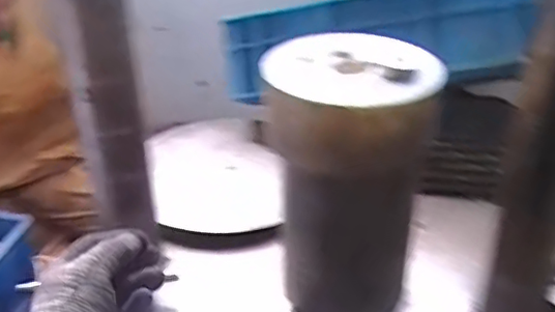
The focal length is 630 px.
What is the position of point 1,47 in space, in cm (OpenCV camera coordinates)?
(-49.7, -19.6, 111.0)

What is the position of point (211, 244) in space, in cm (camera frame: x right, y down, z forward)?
(-7.7, 10.3, 72.9)

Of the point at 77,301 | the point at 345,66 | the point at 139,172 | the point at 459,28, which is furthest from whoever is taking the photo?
the point at 459,28

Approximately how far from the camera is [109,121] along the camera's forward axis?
58.8cm

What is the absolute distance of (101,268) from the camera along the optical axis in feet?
1.551

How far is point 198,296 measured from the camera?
682mm

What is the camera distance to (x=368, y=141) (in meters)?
0.507

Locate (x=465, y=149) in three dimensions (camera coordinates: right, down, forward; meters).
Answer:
(0.272, -0.009, 0.918)

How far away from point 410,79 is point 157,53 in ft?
2.586

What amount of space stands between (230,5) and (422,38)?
19.55 inches

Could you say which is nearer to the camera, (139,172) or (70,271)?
(70,271)

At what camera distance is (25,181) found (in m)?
1.229

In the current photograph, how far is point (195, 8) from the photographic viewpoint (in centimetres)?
117.9

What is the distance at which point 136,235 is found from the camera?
53.0 centimetres

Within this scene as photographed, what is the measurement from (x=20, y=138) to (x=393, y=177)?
88.4 centimetres

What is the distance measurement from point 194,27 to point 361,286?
74.3 cm

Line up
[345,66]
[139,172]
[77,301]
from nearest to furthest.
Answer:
[77,301], [345,66], [139,172]

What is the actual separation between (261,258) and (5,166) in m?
0.722

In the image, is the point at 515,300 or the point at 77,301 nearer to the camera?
the point at 77,301

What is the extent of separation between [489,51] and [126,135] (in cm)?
46.6

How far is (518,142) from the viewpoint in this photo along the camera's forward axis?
52.8 centimetres

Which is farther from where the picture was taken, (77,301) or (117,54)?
(117,54)

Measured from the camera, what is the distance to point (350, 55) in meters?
0.561
